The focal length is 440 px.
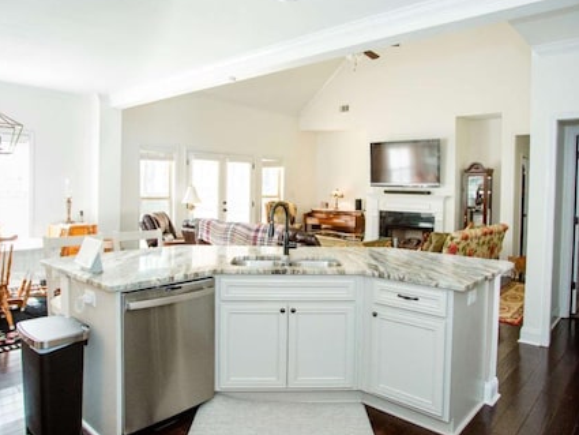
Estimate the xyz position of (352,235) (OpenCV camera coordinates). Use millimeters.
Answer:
(1314, 361, 9114)

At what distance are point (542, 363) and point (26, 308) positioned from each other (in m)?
5.02

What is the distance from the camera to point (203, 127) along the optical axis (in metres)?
7.99

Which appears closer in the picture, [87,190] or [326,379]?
[326,379]

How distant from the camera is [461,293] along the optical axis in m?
2.36

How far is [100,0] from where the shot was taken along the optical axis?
3.10 metres

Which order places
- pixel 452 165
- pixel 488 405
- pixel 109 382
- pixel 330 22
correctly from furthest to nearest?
1. pixel 452 165
2. pixel 330 22
3. pixel 488 405
4. pixel 109 382

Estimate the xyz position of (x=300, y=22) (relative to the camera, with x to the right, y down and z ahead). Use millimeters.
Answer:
(87, -1514, 3359)

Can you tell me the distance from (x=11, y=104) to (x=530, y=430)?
6543 millimetres

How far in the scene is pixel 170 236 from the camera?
6648 millimetres

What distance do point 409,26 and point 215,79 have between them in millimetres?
2371

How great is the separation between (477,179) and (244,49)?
529cm

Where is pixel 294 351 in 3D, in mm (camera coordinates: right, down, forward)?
(36, 803, 2669)

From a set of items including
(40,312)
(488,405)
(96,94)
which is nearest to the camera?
(488,405)

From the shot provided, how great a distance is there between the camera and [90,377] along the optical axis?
245 cm

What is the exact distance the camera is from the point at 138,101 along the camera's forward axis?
19.7ft

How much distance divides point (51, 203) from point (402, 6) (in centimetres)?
535

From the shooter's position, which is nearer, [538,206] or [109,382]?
[109,382]

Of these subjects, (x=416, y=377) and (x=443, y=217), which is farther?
(x=443, y=217)

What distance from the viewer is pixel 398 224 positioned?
27.7ft

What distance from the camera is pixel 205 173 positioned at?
810 cm

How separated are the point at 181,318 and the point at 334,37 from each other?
96.7 inches

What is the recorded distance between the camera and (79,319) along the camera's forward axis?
252 cm
